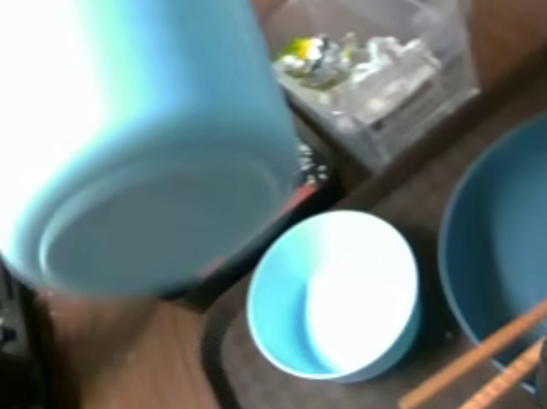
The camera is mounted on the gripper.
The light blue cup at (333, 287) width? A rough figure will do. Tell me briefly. Width-wise, the light blue cup at (333, 287) comes in at 116 mm.
